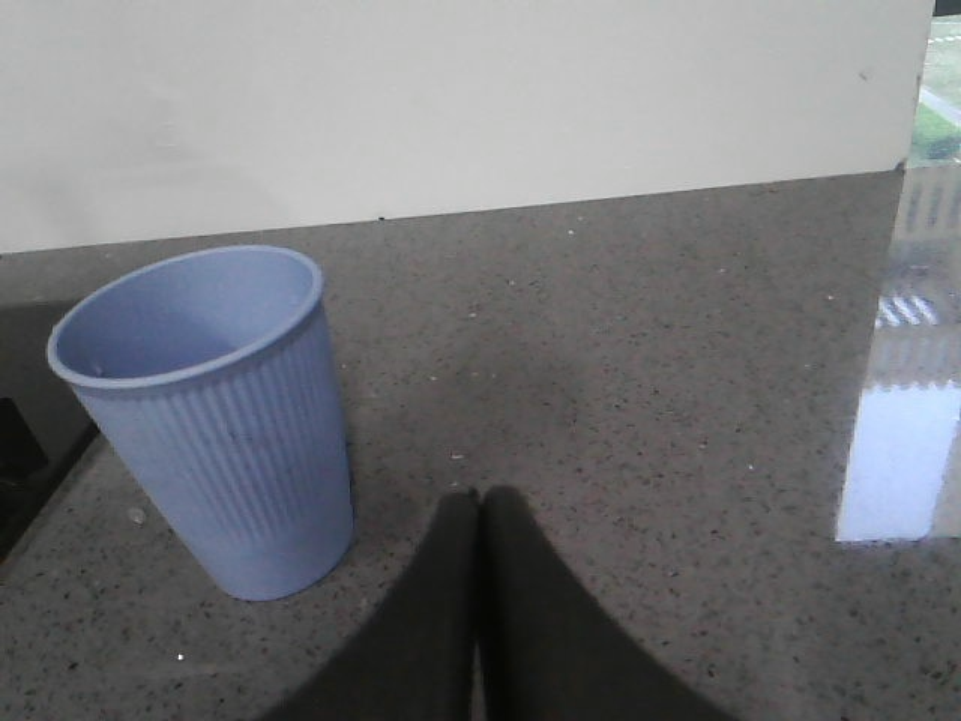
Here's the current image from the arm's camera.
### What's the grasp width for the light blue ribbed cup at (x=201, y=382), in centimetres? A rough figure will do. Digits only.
7

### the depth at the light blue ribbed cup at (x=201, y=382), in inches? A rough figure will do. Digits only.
8

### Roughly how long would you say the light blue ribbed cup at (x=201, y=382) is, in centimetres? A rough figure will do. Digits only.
12

